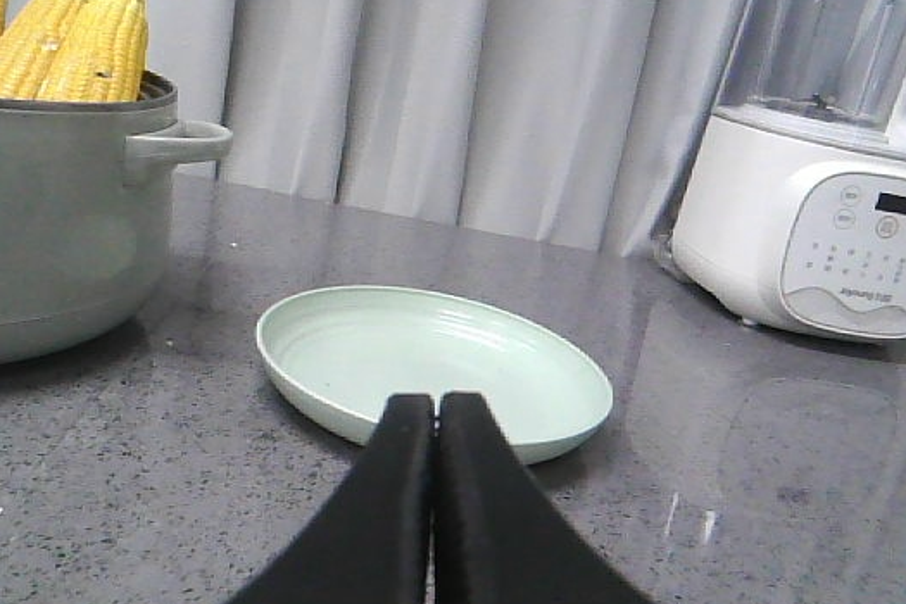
Question: How much distance separates the camera from the pot?
Answer: 37.8 centimetres.

Question: Approach-axis distance from fingertips to the white plate, please.
Answer: 34.9 centimetres.

Question: How far left/right must the TCP travel to sit in line with the pot?
Answer: Left: 17.7 centimetres.

Question: Does the white plate sit on the left-hand side of the gripper in this picture?
Answer: Yes.

